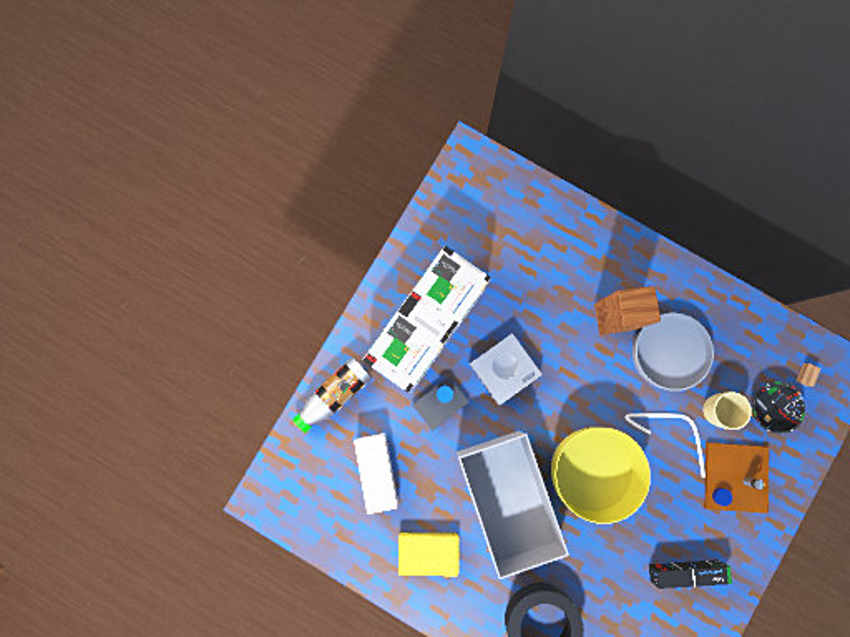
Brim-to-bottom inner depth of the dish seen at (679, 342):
2.1 centimeters
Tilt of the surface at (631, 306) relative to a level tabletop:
1 degree
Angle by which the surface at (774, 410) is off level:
0 degrees
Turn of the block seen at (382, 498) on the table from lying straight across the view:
79 degrees
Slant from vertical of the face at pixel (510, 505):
90 degrees
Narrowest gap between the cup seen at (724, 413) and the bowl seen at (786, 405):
1.5 centimeters
